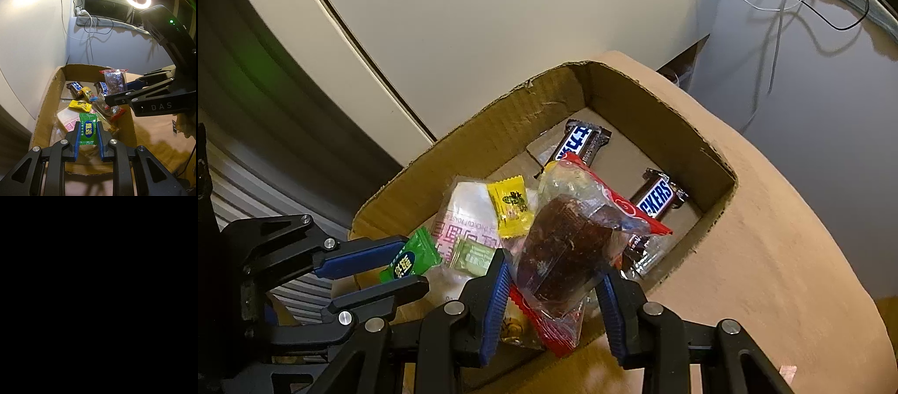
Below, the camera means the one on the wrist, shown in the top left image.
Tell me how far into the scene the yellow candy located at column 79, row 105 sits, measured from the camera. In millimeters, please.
185

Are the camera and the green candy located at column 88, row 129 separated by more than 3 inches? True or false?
true

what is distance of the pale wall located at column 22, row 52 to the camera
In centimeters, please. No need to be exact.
12

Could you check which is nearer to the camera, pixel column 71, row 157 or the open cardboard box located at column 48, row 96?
pixel column 71, row 157

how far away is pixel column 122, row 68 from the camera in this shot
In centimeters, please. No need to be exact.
80

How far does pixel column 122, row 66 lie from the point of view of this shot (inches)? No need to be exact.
31

